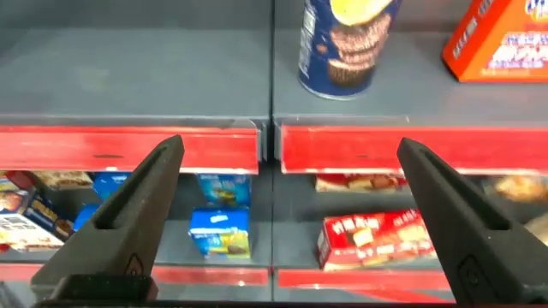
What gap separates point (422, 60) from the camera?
271 millimetres

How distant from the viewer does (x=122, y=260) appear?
0.068m

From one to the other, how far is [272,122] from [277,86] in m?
0.038

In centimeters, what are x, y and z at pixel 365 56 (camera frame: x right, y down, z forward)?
(6.8, -7.3, 20.8)

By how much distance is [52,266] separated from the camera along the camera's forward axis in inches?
2.45

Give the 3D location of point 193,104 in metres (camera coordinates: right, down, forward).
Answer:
(-0.068, -0.041, 0.238)

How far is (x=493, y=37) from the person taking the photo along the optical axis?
0.218 m

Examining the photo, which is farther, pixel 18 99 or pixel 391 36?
pixel 391 36

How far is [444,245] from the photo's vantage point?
0.090 meters

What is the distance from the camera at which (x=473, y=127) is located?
223 millimetres

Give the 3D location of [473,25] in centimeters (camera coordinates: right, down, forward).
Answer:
(16.6, -10.7, 23.1)

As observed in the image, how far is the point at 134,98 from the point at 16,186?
0.527 meters

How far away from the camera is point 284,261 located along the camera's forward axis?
53.5 centimetres

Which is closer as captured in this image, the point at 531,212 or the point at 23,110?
the point at 23,110

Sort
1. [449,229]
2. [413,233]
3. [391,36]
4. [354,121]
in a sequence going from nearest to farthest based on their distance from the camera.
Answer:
[449,229] → [354,121] → [391,36] → [413,233]

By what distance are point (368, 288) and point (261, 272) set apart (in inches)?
8.00

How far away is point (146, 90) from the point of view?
0.817 ft

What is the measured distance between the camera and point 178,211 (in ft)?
1.928

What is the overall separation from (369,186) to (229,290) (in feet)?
1.181

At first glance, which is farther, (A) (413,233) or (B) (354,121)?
(A) (413,233)

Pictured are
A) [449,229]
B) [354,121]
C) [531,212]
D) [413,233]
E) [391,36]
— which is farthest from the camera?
[531,212]

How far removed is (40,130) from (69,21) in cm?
16.8

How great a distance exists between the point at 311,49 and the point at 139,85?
0.156 meters
